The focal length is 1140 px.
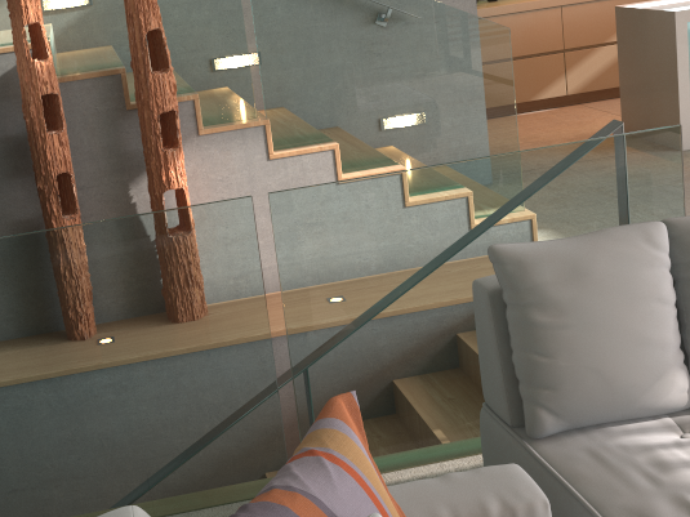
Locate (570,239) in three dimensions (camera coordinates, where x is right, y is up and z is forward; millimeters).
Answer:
(581, 52, 3026)

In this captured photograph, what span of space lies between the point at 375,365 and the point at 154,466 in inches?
30.0

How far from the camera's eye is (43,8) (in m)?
5.12

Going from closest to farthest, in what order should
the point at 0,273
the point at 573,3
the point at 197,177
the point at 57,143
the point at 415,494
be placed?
the point at 415,494
the point at 0,273
the point at 57,143
the point at 197,177
the point at 573,3

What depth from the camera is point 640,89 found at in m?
7.95

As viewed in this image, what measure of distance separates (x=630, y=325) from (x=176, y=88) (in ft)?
9.13

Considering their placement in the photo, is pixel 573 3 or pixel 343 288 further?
pixel 573 3

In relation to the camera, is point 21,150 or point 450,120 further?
point 450,120

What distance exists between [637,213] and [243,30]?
2.36 m

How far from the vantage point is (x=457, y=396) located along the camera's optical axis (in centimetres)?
374

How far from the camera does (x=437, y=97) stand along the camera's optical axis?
18.7 feet

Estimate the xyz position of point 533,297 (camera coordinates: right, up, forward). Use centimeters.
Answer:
(47, -10, 295)

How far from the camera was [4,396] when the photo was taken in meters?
3.38

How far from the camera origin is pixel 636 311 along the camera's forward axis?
9.81 ft

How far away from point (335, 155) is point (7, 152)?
5.16ft

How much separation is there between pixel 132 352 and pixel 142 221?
412 millimetres

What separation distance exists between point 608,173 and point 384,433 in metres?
1.08

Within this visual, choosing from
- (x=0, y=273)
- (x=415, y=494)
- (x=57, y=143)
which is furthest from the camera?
(x=57, y=143)

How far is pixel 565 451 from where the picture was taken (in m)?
2.93

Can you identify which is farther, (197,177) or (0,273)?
(197,177)

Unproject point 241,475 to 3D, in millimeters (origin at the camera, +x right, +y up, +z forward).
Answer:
(-329, -685, 3632)

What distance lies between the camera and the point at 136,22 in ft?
16.4

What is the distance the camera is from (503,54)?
5.72 meters
